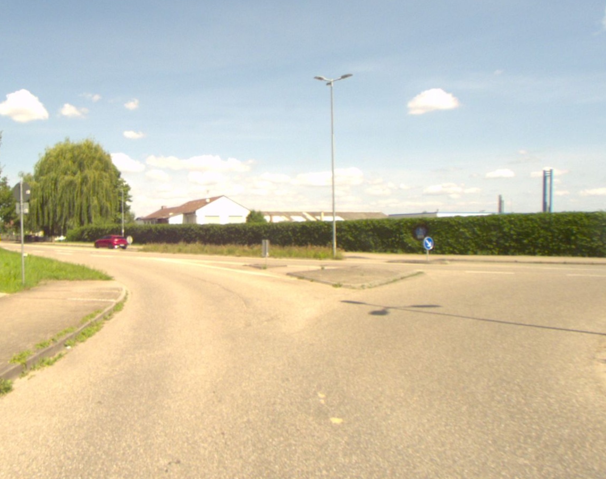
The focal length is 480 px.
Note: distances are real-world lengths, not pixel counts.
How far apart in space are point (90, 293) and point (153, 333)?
5.42 meters

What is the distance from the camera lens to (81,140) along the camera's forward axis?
68213 millimetres

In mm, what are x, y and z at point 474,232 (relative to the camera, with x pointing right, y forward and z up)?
(9684, 34288, 423)

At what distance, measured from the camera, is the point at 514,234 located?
3340 cm

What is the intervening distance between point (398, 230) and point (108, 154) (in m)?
54.7

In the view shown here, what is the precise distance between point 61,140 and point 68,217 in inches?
495

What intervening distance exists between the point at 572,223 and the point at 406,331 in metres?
26.3

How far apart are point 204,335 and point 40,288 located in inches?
327

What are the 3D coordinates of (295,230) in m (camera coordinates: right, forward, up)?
(-1.11, 40.16, 0.66)

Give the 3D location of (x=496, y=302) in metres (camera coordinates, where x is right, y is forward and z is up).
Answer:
(4.04, 12.73, -1.45)

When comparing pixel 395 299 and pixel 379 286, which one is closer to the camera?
pixel 395 299

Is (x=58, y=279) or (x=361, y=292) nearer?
(x=361, y=292)

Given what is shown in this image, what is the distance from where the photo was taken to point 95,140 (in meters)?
71.7

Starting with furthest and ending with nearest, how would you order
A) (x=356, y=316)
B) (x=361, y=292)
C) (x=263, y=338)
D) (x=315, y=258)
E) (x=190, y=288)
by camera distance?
(x=315, y=258), (x=190, y=288), (x=361, y=292), (x=356, y=316), (x=263, y=338)

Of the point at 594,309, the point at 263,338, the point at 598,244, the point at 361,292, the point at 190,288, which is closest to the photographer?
the point at 263,338

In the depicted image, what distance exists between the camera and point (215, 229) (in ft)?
149

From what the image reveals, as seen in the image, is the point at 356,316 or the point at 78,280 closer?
the point at 356,316

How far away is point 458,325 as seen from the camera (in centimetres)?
966

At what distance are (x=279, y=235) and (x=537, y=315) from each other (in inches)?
1210

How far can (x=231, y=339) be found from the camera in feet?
25.8

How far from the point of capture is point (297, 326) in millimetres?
9175

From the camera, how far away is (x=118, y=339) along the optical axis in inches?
307

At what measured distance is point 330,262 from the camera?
87.9 feet
